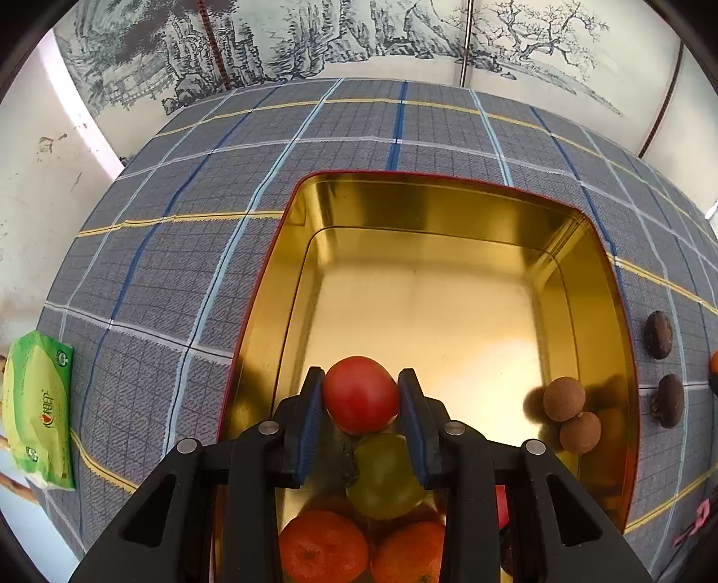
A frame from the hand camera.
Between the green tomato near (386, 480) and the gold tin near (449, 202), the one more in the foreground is the green tomato.
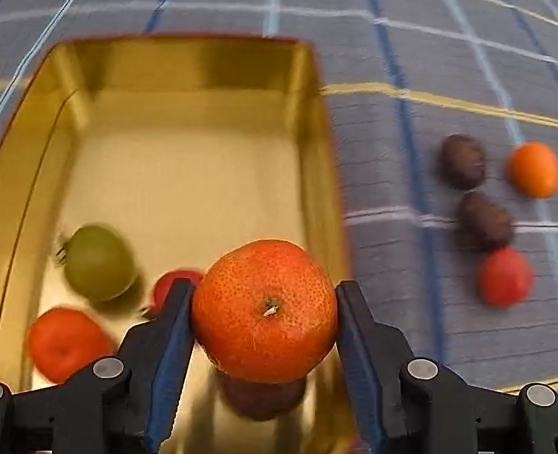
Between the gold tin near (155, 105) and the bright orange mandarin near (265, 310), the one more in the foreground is the bright orange mandarin.
